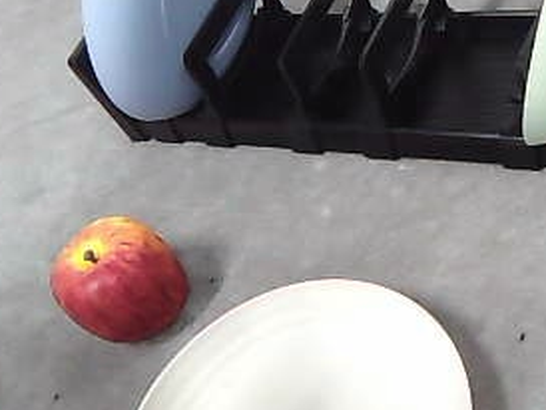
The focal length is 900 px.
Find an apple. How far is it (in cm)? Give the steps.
Location: (120, 281)
Endpoints: (74, 235), (166, 327)
Apparent span = √((166 − 74)² + (327 − 235)²) = 130 px
Real span ≈ 7.7 cm
Distance = focal length × real span ÷ apparent span = 900 × 7.7 ÷ 130 = 53.3 cm
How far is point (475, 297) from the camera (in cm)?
49.6
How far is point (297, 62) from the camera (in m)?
0.561
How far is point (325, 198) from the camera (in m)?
0.579
